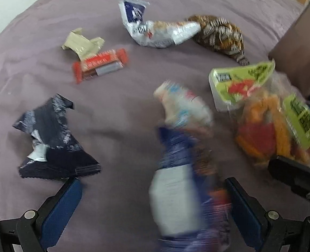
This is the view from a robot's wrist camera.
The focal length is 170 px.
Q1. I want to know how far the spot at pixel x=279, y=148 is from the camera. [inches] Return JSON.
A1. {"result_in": 4.2}

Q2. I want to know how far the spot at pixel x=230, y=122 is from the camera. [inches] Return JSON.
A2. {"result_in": 6.2}

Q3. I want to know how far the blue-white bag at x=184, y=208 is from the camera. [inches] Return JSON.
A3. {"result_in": 3.2}

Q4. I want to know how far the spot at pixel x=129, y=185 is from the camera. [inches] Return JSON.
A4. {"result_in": 4.7}

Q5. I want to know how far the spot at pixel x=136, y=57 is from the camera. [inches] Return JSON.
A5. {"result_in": 7.6}

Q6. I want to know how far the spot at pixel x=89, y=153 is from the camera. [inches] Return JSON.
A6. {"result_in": 5.0}

